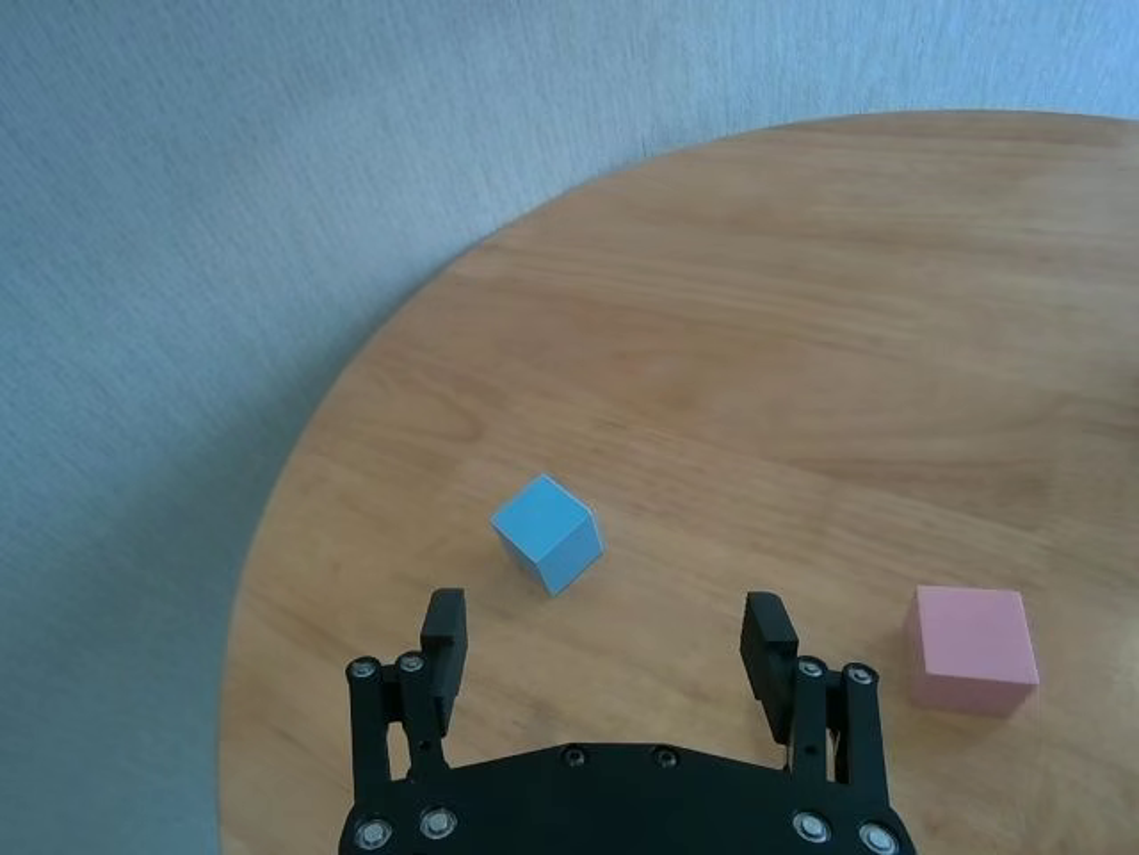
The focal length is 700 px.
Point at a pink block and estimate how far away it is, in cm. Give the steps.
Pixel: (974, 659)
Edges: (972, 588), (972, 711)
Size in pixels = 711 - 588 = 123 px
Real size ≈ 3.9 cm
Depth = focal length * real size / size in pixels = 700 * 3.9 / 123 = 22.2 cm
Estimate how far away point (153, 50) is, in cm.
32.2
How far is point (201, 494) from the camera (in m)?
0.474
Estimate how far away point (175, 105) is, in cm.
33.9
